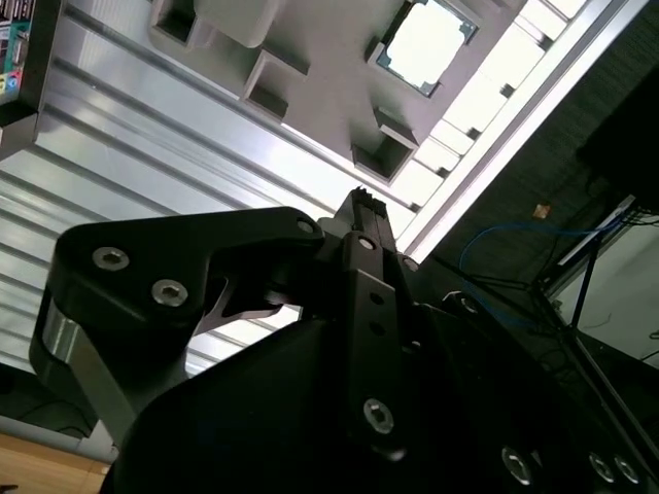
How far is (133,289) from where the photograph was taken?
74mm

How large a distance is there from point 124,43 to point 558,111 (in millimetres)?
1151

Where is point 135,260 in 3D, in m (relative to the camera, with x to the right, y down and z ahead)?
(-0.038, 0.003, 0.080)

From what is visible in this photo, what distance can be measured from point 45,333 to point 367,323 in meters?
0.07

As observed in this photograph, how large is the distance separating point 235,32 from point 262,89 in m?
0.14

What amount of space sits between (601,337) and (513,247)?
46.9cm

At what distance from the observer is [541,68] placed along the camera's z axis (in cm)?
30.5

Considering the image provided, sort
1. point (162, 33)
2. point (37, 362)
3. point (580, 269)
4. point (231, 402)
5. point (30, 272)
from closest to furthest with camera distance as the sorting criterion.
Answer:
point (231, 402)
point (37, 362)
point (162, 33)
point (30, 272)
point (580, 269)

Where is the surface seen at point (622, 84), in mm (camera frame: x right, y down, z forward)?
(782, -422, 1070)

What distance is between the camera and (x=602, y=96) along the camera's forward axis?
1087mm

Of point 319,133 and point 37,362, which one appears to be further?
point 319,133

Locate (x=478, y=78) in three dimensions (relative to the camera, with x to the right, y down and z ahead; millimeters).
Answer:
(114, -125, 308)

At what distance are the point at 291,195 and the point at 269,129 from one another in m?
0.06

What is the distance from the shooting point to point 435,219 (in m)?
0.37

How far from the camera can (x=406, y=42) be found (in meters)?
0.28

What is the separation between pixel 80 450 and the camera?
2.654 ft

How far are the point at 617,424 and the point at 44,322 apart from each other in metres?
1.17

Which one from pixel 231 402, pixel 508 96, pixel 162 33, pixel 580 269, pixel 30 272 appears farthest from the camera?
pixel 580 269

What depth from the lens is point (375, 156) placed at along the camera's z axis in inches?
13.09

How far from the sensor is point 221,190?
1.167 ft

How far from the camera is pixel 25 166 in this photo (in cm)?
34.1

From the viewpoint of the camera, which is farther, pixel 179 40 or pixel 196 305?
pixel 179 40
